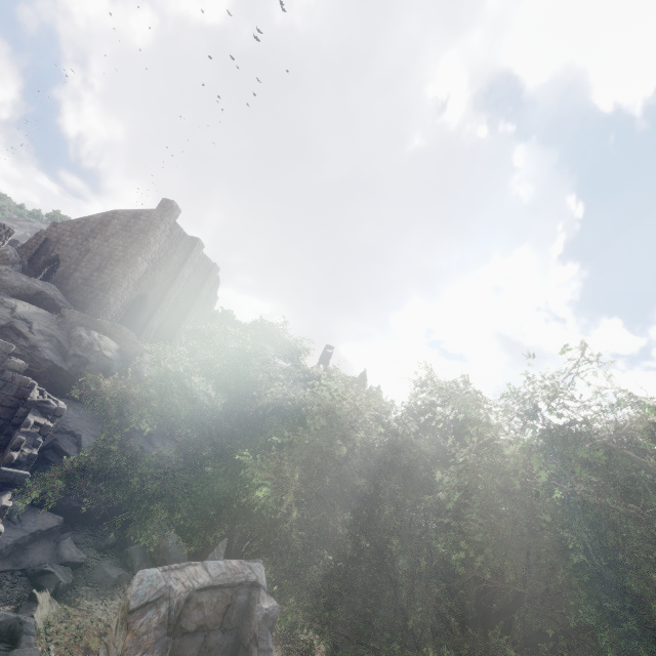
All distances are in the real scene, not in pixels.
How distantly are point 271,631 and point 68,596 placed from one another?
14274 mm

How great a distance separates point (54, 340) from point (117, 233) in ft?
42.4

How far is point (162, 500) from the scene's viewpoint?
838 cm

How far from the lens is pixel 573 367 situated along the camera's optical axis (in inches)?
120

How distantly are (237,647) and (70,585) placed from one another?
14369mm

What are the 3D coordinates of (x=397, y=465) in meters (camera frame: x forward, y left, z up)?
(6.50, -1.37, -2.73)

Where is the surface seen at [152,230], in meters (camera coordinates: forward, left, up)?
(28.02, 15.01, 8.36)

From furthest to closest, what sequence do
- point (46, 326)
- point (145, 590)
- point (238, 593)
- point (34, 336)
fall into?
1. point (46, 326)
2. point (34, 336)
3. point (238, 593)
4. point (145, 590)

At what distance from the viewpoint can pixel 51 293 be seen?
23.0 meters

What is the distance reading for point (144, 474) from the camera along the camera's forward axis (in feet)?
25.6

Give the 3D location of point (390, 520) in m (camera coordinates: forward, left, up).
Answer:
(5.06, -0.96, -2.96)

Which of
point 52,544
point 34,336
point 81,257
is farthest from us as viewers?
point 81,257

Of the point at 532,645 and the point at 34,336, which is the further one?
the point at 34,336

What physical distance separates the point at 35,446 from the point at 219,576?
12.6 meters

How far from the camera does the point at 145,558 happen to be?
15.3m

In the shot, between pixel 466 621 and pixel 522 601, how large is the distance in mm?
2133

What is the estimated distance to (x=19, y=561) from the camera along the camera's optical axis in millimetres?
12188

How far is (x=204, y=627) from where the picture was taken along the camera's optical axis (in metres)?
2.78

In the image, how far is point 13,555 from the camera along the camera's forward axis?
12281 mm

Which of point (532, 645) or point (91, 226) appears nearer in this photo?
point (532, 645)

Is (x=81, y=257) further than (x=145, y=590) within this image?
Yes

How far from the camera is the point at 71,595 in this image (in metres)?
12.0

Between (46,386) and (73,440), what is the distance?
4.36m
